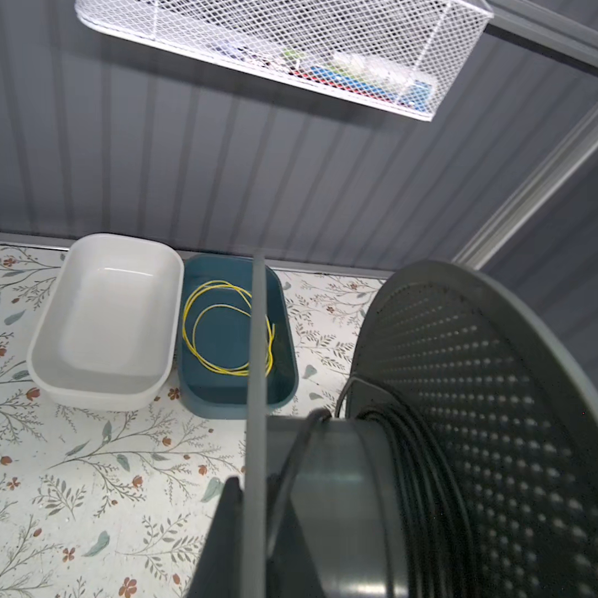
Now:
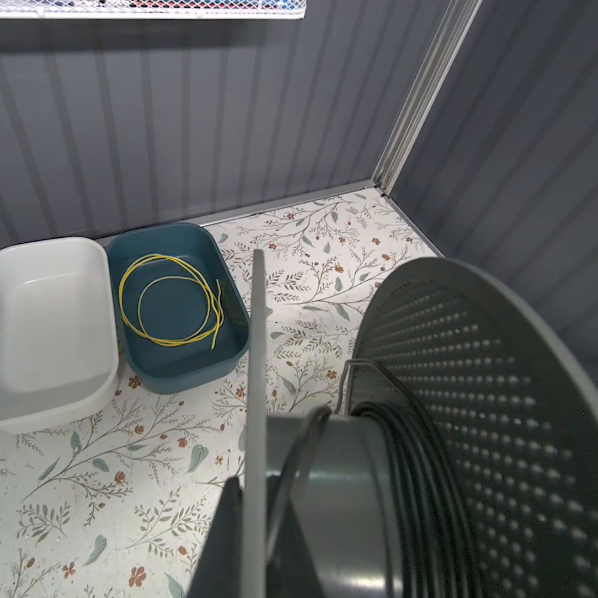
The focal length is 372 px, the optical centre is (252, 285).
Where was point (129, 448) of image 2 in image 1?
[153, 456]
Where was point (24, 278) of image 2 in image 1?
[105, 265]
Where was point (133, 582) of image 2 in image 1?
[123, 592]
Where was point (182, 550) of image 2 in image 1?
[176, 579]
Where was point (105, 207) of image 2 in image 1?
[191, 225]
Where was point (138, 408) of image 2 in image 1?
[170, 420]
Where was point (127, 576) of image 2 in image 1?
[119, 583]
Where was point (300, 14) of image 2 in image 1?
[428, 118]
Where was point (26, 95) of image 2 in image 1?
[165, 113]
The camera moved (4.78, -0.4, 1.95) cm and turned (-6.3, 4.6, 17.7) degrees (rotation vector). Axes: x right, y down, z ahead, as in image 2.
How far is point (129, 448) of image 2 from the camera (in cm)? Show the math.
Match in image 1: (153, 456)
Lens distortion: small, but non-square pixels can throw off triangulation
Depth ~ 44.9 cm
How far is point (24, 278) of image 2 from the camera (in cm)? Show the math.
Match in image 1: (105, 265)
Lens distortion: small
With the camera's turn undone = (105, 265) rotated by (6.3, -4.6, -17.7) degrees = (63, 275)
Shift in x = 63 - 24 = 39 px
Pixels from centre = 63 - 252 = -189 px
Depth = (focal length * move right - pixels from centre * move ahead) / shift = (372 * 4.78 - (-189) * 1.95) / 39 = (1778.16 - (-368.55)) / 39 = 2146.71 / 39 = 55.0 cm
